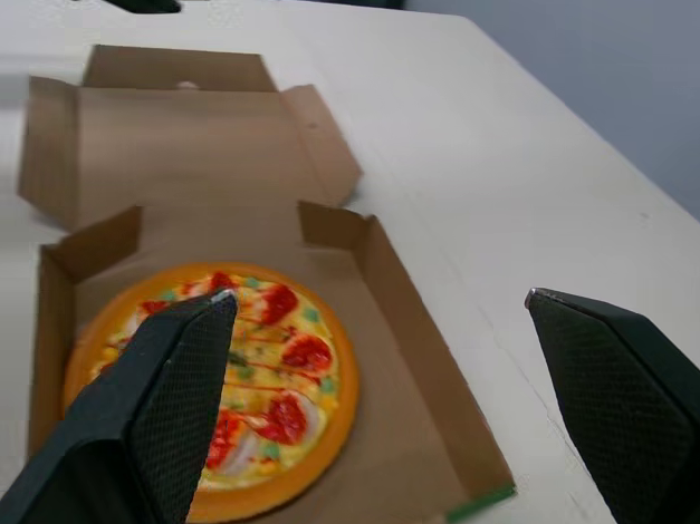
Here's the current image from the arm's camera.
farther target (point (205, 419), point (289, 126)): point (289, 126)
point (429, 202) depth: 45.1 cm
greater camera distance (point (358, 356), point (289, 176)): point (289, 176)
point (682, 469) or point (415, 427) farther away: point (415, 427)
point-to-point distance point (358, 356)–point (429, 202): 20.1 cm
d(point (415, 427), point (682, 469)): 24.4 cm
